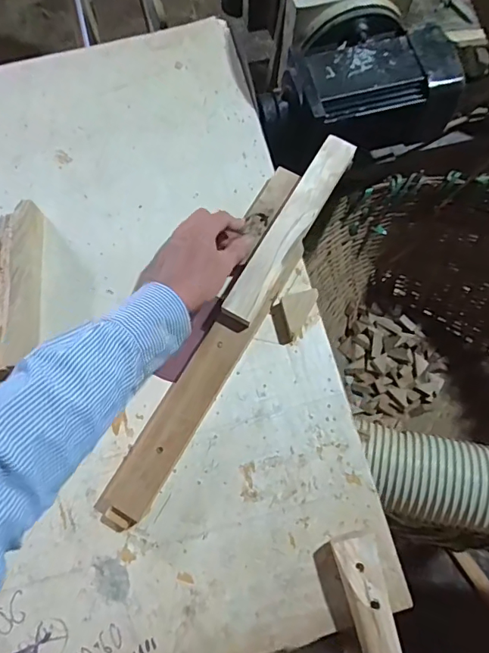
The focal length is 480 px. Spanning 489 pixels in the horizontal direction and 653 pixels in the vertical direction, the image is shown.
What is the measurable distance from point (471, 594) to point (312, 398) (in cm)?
113.5

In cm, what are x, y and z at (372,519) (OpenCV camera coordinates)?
(14.1, 21.2, 52.9)

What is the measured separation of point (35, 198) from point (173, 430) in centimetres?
36.3

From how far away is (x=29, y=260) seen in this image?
1.908ft

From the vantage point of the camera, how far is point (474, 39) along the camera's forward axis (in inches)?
40.41

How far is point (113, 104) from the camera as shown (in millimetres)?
677

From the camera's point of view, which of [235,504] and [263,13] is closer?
[235,504]

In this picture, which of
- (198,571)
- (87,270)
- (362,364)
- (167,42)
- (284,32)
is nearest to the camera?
(198,571)

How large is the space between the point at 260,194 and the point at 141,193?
15.9cm

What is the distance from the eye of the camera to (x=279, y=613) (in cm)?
50.1

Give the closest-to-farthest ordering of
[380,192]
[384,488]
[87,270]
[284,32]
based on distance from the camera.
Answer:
[87,270], [284,32], [384,488], [380,192]

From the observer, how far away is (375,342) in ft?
4.698

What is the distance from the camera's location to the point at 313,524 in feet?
1.728

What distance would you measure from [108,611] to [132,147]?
0.567 metres

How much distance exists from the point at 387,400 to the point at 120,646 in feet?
3.466

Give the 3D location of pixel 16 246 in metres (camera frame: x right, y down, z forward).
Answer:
(-0.273, -0.096, 0.575)

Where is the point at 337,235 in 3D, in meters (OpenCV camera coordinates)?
(0.241, -0.233, 1.236)

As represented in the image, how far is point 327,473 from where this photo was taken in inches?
21.32

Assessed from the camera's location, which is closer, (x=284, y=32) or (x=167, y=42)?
(x=167, y=42)

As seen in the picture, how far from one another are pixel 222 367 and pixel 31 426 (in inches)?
9.15

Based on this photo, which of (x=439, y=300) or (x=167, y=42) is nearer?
(x=167, y=42)

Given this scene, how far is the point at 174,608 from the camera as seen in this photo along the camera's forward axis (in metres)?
0.505

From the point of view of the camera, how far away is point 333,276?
4.463 ft
